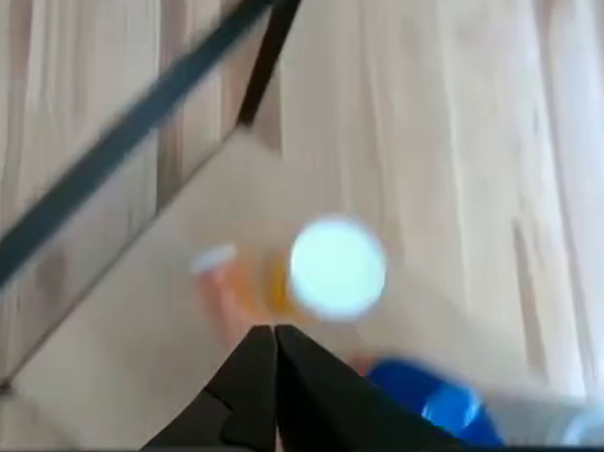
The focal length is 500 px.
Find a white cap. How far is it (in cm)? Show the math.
Location: (338, 263)
Edges: (337, 215), (337, 319)
Size in the image = 319 - 215 = 104 px
Actual size ≈ 4.8 cm
Depth = focal length × actual size / size in the image = 500 × 4.8 / 104 = 23.1 cm
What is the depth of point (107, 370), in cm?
27.9
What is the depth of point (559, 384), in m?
0.355
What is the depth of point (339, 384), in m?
0.075
